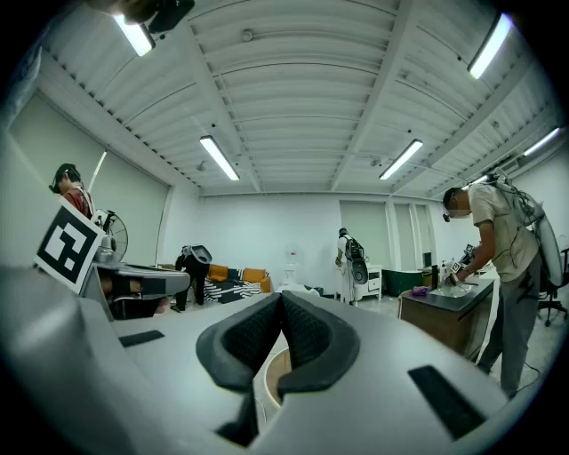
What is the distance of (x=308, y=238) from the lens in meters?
3.12

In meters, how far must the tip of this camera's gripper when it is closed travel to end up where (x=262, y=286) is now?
2.62

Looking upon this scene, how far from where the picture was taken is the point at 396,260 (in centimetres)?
283.7

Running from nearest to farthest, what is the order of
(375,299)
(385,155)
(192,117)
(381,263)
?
(192,117), (385,155), (375,299), (381,263)

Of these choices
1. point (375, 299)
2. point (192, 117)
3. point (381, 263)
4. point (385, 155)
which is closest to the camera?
point (192, 117)

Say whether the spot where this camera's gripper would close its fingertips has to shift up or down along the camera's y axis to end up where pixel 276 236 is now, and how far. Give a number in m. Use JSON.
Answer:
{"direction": "down", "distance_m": 0.247}

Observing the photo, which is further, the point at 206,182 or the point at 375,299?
the point at 206,182

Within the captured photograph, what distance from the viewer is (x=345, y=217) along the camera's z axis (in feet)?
10.81

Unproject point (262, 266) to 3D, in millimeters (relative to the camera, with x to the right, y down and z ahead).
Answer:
(-486, 986, 3041)

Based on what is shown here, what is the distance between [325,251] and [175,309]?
125.28 inches

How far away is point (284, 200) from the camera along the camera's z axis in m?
3.38

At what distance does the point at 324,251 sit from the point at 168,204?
148.51 inches

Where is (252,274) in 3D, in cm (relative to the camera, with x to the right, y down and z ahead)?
(-71.3, 113.6, 289.3)

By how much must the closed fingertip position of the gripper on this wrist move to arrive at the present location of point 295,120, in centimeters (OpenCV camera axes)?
(17.4, -147.5, 144.9)

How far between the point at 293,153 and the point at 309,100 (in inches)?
39.20

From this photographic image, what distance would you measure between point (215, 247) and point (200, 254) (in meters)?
1.21

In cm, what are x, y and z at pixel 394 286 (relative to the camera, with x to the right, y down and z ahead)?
(246.7, 138.9, 231.2)

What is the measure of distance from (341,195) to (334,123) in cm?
207.4

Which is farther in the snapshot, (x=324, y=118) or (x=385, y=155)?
(x=385, y=155)

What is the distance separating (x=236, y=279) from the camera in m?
2.89

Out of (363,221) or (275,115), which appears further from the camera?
(363,221)

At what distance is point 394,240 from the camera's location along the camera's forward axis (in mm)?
2957

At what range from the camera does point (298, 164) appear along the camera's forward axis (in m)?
2.55

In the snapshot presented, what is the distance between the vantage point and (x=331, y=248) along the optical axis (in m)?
3.02

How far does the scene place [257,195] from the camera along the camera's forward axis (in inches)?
135.85

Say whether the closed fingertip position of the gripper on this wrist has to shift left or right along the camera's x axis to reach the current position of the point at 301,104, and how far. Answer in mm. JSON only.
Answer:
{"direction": "right", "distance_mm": 234}

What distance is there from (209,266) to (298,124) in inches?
105.34
